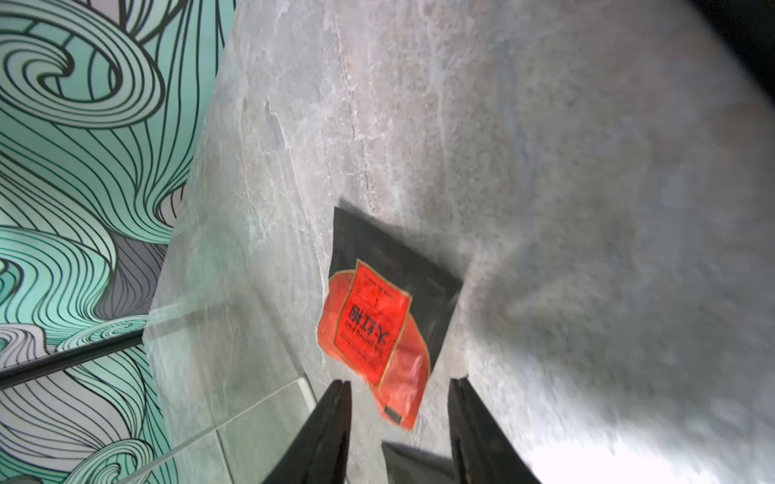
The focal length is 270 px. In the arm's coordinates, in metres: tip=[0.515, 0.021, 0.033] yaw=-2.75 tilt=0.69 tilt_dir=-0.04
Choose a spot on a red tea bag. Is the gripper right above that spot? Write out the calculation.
Red tea bag: at (378, 319)
Going straight down, the gripper lands at: (434, 355)
Error right in the image ≈ -0.029 m
Error up in the image ≈ 0.008 m
Image right, in the arm's axes = (cos(yaw), sin(yaw)) = (cos(-2.75), sin(-2.75)) = (-0.924, -0.382)
Image up, in the arm's axes = (-sin(yaw), cos(yaw)) = (0.382, -0.924)
Move = error right × image right + error up × image up = -0.029 × (-0.924, -0.382) + 0.008 × (0.382, -0.924) = (0.030, 0.004) m
Goal = tip + move = (0.515, 0.021) + (0.030, 0.004) = (0.545, 0.025) m
Length of the move = √(0.030² + 0.004²) = 0.030 m
Lined up (within 0.02 m)? 0.030 ≥ 0.02, so no
